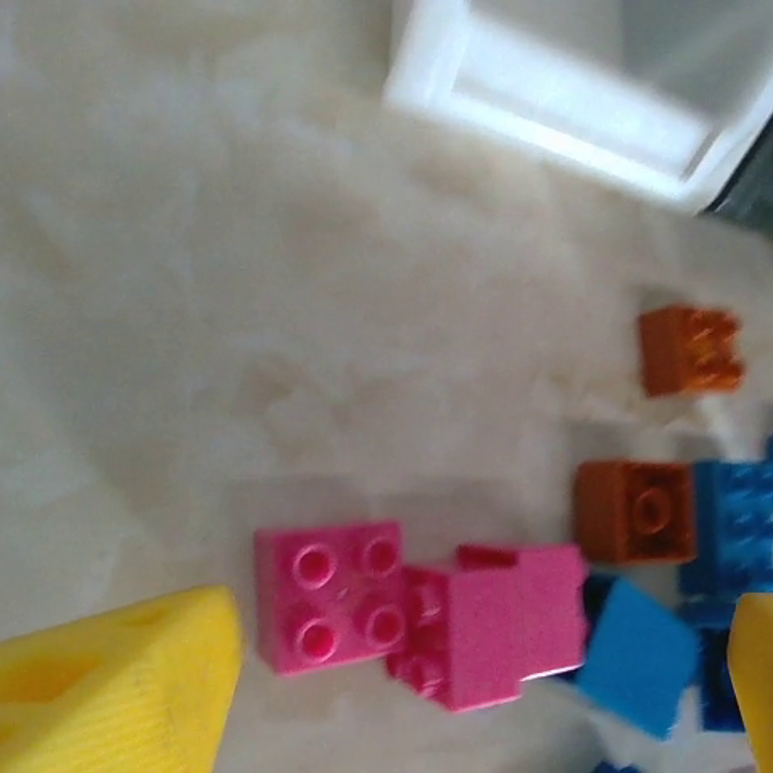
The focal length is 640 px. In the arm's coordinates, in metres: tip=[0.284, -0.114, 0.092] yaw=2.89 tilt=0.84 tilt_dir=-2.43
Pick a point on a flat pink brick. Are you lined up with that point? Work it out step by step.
Flat pink brick: at (326, 591)
Where the gripper would land if lowered vertically: (341, 586)
Gap right in the image ≈ -0.004 m
Gap up in the image ≈ -0.001 m
Image right, in the arm's axes = (cos(yaw), sin(yaw)) = (cos(2.89), sin(2.89)) = (-0.969, 0.249)
Image up, in the arm's axes = (-sin(yaw), cos(yaw)) = (-0.249, -0.969)
Move = gap right · image right + gap up · image up = -0.004 · (-0.969, 0.249) + (-0.001) · (-0.249, -0.969) = (0.004, 0.000) m
New position = tip + move = (0.284, -0.114) + (0.004, 0.000) = (0.288, -0.114) m
Distance to move = √(0.004² + 0.000²) = 0.004 m
Lined up (within 0.02 m)? 0.004 < 0.02, so yes
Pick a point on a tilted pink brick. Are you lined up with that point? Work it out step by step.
Tilted pink brick: at (491, 624)
Where the gripper would land if lowered vertically: (341, 586)
Gap right in the image ≈ 0.034 m
Gap up in the image ≈ -0.009 m
Image right, in the arm's axes = (cos(yaw), sin(yaw)) = (cos(2.89), sin(2.89)) = (-0.969, 0.249)
Image up, in the arm's axes = (-sin(yaw), cos(yaw)) = (-0.249, -0.969)
Move = gap right · image right + gap up · image up = 0.034 · (-0.969, 0.249) + (-0.009) · (-0.249, -0.969) = (-0.031, 0.017) m
New position = tip + move = (0.284, -0.114) + (-0.031, 0.017) = (0.253, -0.097) m
Distance to move = √((-0.031)² + 0.017²) = 0.035 m
Lined up (within 0.02 m)? 0.035 ≥ 0.02, so no
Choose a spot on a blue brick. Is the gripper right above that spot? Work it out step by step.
Blue brick: at (636, 653)
Where the gripper would land if lowered vertically: (341, 586)
Gap right in the image ≈ 0.082 m
Gap up in the image ≈ -0.020 m
Image right, in the arm's axes = (cos(yaw), sin(yaw)) = (cos(2.89), sin(2.89)) = (-0.969, 0.249)
Image up, in the arm's axes = (-sin(yaw), cos(yaw)) = (-0.249, -0.969)
Move = gap right · image right + gap up · image up = 0.082 · (-0.969, 0.249) + (-0.020) · (-0.249, -0.969) = (-0.074, 0.040) m
New position = tip + move = (0.284, -0.114) + (-0.074, 0.040) = (0.210, -0.074) m
Distance to move = √((-0.074)² + 0.040²) = 0.084 m
Lined up (within 0.02 m)? 0.084 ≥ 0.02, so no
